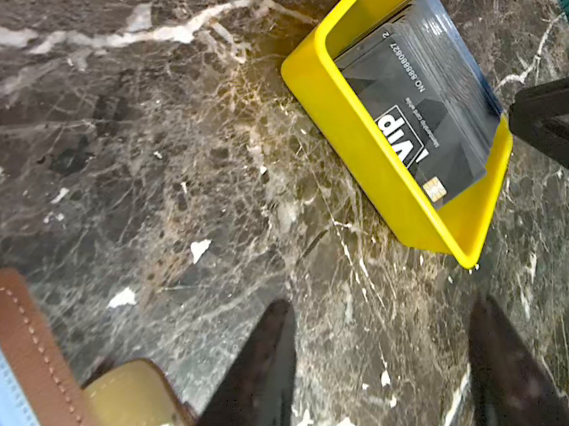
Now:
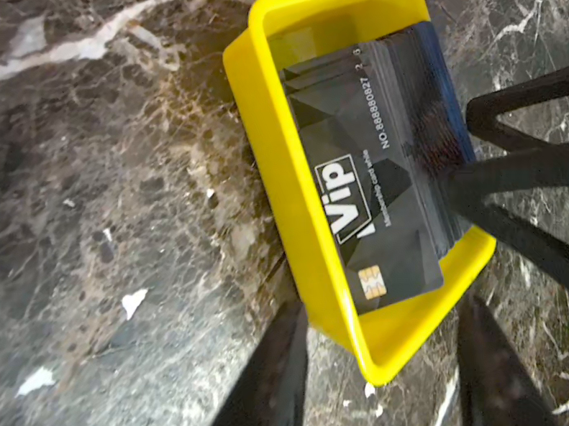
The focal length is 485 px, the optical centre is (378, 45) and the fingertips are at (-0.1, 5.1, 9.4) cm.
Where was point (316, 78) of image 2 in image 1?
[357, 55]
